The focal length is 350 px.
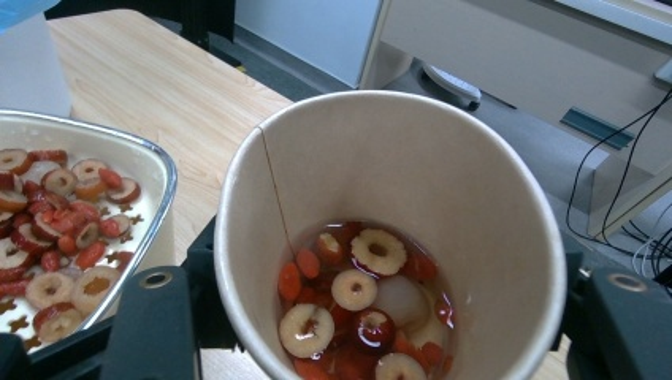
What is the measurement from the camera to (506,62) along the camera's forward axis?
1.235m

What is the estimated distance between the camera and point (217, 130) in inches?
16.39

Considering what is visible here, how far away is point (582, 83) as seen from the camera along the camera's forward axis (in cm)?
113.5

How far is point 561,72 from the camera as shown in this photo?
1.152 m

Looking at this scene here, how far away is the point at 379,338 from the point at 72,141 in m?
0.208

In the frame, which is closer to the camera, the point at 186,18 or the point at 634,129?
the point at 634,129

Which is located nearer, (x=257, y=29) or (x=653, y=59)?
(x=653, y=59)

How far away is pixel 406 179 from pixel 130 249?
148mm

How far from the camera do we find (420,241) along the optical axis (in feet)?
0.427

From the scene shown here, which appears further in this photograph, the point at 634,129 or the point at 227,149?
the point at 634,129

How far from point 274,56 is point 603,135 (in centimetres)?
144.9

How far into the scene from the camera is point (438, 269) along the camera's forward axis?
12.2 cm

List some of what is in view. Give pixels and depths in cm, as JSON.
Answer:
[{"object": "cup", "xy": [476, 182], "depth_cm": 9.3}]

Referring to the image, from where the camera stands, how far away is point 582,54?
3.592 ft

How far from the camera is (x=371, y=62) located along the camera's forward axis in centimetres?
154.9

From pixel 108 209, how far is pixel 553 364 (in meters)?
0.365

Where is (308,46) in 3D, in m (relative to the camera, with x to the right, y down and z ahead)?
(-0.129, -0.686, 1.644)

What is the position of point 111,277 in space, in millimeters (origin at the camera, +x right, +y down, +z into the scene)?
(-106, 42, 163)
